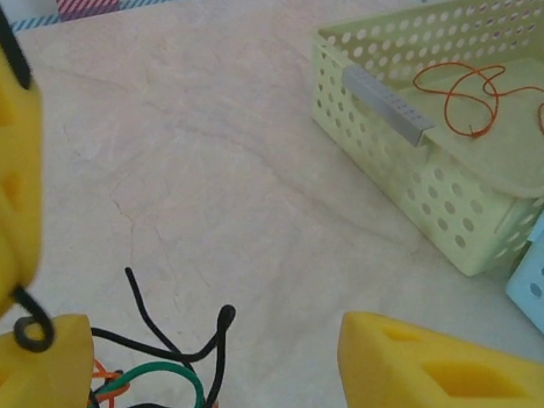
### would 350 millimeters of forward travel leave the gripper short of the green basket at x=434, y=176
no

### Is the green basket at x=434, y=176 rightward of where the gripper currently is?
yes

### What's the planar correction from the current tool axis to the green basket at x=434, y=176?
135 millimeters right, 55 millimeters down

